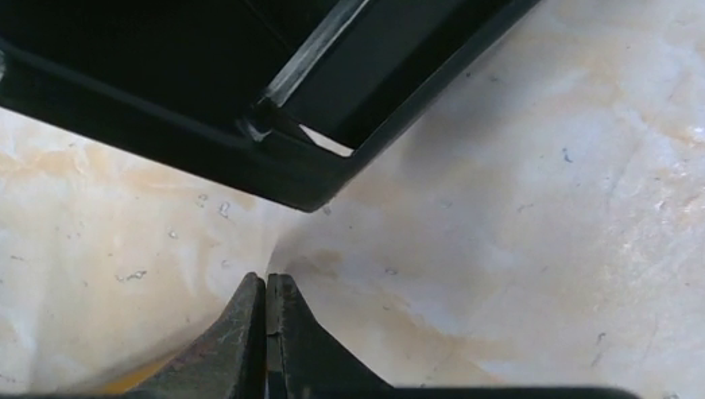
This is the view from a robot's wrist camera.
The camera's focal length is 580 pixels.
**Question:** what is the distance from camera to the spot at pixel (383, 185) minus the distance to the spot at pixel (212, 4)
Use a full sentence.
**Answer:** Seen from the camera, the spot at pixel (383, 185) lies further off than the spot at pixel (212, 4) by about 22 mm.

**Question:** what is the distance from camera to the spot at pixel (8, 391) minus the distance to the spot at pixel (16, 138)
Use a full sentence.
**Answer:** Seen from the camera, the spot at pixel (8, 391) lies further off than the spot at pixel (16, 138) by about 33 mm.

**Question:** what is the distance from camera to the spot at pixel (390, 237) minus the distance to the spot at pixel (697, 16)
Use a full sentence.
**Answer:** Seen from the camera, the spot at pixel (390, 237) lies further off than the spot at pixel (697, 16) by about 28 mm.

**Question:** depth of the spot at pixel (665, 254)
Use a full sentence.
**Answer:** In this image, the depth of the spot at pixel (665, 254) is roughly 128 mm.

